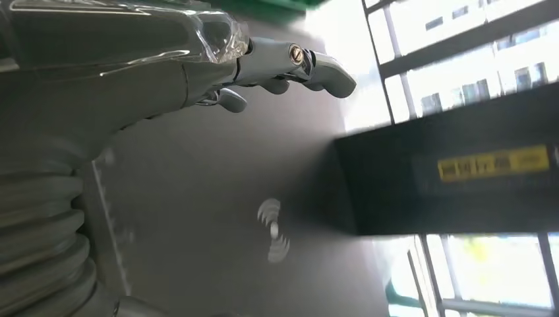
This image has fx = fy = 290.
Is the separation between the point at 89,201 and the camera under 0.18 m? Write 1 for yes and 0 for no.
1

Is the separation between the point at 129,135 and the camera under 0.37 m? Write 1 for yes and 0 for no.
1

